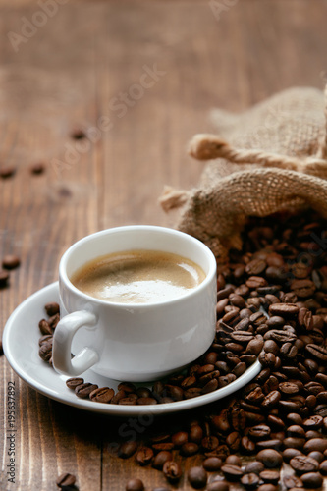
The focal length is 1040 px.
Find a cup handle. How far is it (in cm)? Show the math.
Location: (66, 345)
Edge pixels: (69, 374), (76, 312)
Size in the image = √((76 − 69)² + (374 − 312)²) = 62 px
Physical size ≈ 2.4 cm
Depth = focal length × physical size / size in the image = 1040 × 2.4 / 62 = 40.3 cm
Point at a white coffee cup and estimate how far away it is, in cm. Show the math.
Location: (135, 323)
Edge pixels: (52, 353), (215, 270)
Size in the image = √((215 − 52)² + (353 − 270)²) = 183 px
Physical size ≈ 7.4 cm
Depth = focal length × physical size / size in the image = 1040 × 7.4 / 183 = 42.1 cm
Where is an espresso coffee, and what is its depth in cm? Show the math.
Location: (137, 277)
Edge pixels: (71, 279), (204, 274)
Size in the image = √((204 − 71)² + (279 − 274)²) = 133 px
Physical size ≈ 5.8 cm
Depth = focal length × physical size / size in the image = 1040 × 5.8 / 133 = 45.4 cm
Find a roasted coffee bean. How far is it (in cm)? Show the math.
Location: (284, 310)
Edge pixels: (269, 309), (298, 310)
Size in the image = √((298 − 269)² + (310 − 309)²) = 29 px
Physical size ≈ 1.2 cm
Depth = focal length × physical size / size in the image = 1040 × 1.2 / 29 = 43.0 cm
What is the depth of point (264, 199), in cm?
50.5
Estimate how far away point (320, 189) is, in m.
0.49
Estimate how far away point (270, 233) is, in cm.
51.7
